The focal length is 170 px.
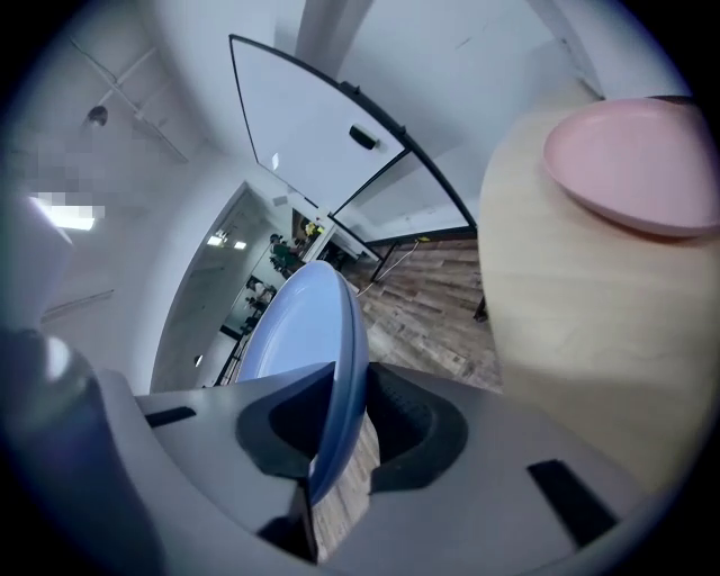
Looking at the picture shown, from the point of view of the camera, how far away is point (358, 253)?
2803 mm

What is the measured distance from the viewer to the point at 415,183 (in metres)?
1.01

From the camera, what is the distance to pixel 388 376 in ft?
0.28

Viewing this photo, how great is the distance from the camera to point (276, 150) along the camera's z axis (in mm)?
940

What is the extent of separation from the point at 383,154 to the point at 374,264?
1.64 metres

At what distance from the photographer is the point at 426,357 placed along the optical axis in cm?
91.2

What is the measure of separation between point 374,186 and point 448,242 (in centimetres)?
77.0

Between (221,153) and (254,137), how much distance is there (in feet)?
5.78

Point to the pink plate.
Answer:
(636, 163)

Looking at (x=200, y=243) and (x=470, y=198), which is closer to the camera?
(x=470, y=198)

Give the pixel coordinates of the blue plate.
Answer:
(304, 349)

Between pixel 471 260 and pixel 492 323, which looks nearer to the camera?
pixel 492 323

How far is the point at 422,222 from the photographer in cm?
133.7

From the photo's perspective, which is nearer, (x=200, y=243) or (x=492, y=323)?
(x=492, y=323)

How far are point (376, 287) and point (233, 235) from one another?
401.6 cm

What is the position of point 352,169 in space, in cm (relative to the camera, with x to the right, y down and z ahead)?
(-1.5, -57.4, 77.2)

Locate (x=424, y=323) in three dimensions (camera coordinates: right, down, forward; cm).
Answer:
(46.0, 27.8, 106.7)

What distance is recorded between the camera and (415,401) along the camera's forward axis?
0.07 m

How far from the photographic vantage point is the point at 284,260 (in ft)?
11.20
